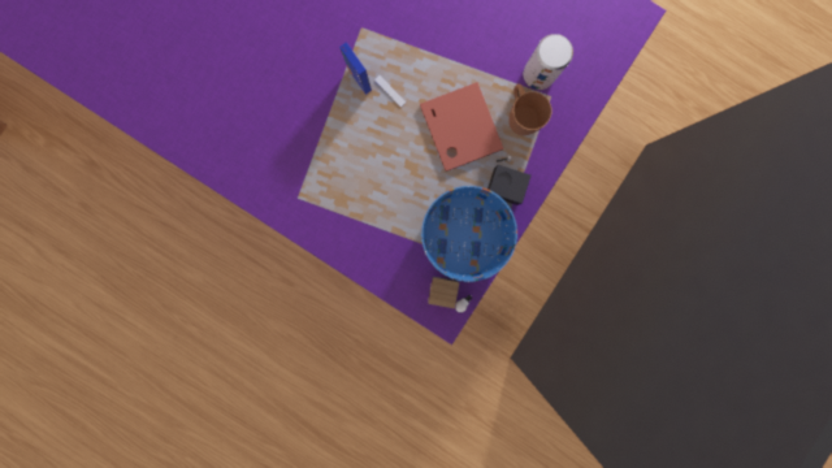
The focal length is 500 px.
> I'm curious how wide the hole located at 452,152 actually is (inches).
1 inch
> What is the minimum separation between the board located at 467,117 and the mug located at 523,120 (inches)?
1 inch
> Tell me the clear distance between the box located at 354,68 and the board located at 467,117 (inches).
4 inches
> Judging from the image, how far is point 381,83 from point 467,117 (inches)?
7 inches
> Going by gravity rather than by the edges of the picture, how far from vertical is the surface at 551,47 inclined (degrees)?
90 degrees
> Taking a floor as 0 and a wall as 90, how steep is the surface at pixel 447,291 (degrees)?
0 degrees
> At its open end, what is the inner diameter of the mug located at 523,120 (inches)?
3 inches
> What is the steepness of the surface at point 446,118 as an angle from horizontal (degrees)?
0 degrees
